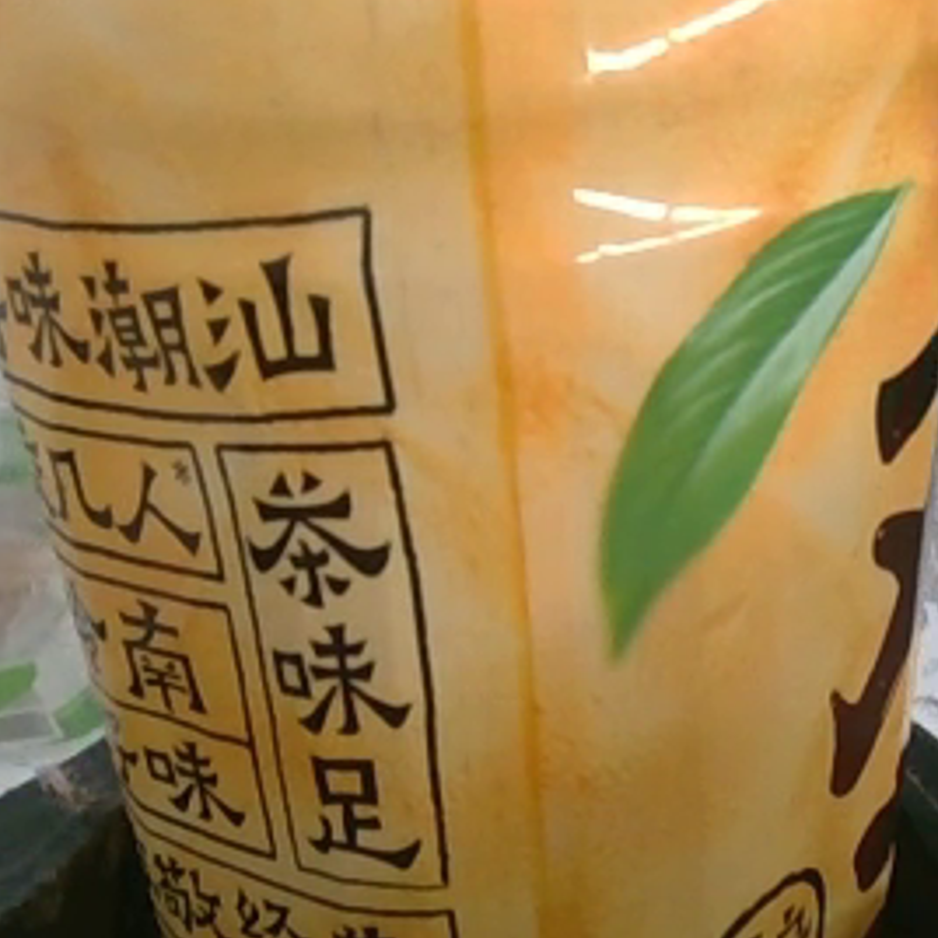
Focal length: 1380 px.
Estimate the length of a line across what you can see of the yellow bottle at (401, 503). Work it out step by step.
Real size ≈ 4.8 cm
Edges: (47, 503), (925, 503)
Apparent size = 925 - 47 = 878 px
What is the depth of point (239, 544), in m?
0.065
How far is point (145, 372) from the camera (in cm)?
6.3
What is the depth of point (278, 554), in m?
0.064
